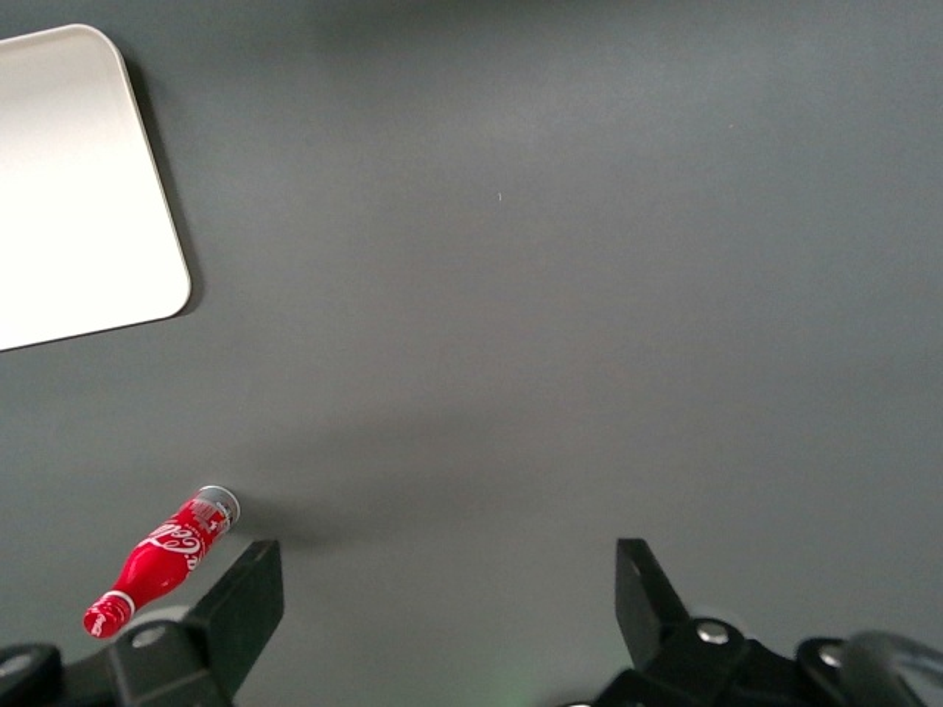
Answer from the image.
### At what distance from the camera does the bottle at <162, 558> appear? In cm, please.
49.5 cm.

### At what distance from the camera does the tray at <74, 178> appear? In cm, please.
53.2 cm.

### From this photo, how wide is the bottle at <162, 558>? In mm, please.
52 mm.

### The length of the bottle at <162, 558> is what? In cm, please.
18.8 cm.

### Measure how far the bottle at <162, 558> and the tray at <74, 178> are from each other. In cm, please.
36.4 cm.

